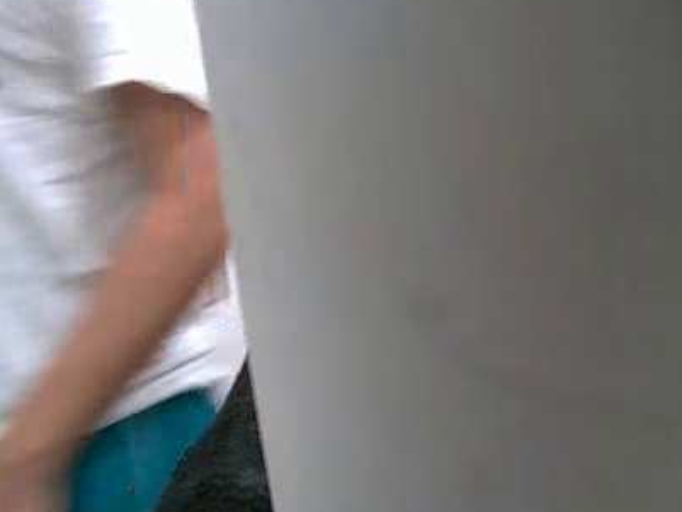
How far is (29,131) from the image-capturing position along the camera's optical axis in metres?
0.516

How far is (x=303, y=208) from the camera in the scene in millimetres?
51

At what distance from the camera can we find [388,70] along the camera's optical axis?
44 mm

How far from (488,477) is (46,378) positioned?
466mm

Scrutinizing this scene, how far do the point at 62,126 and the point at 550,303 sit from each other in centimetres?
52.7

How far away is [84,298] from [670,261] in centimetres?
51.7

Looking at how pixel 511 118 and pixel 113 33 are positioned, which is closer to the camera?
pixel 511 118

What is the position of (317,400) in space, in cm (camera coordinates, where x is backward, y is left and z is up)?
(-5.7, 0.2, -1.2)

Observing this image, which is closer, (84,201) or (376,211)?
(376,211)

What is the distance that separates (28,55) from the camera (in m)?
0.515

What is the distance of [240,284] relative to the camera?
0.062 metres

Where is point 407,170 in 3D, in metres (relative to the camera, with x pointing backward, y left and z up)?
(-0.046, -0.004, 0.006)

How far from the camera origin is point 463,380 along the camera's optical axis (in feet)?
0.162

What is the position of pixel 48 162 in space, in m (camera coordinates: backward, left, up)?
(-0.515, 0.208, 0.066)

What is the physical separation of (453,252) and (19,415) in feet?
1.583

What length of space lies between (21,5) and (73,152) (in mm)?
105

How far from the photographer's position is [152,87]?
49.0 centimetres

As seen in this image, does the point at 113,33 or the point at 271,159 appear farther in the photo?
the point at 113,33

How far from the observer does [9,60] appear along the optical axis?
0.517 metres

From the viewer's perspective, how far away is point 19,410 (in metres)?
0.465

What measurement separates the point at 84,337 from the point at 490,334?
45.9 cm
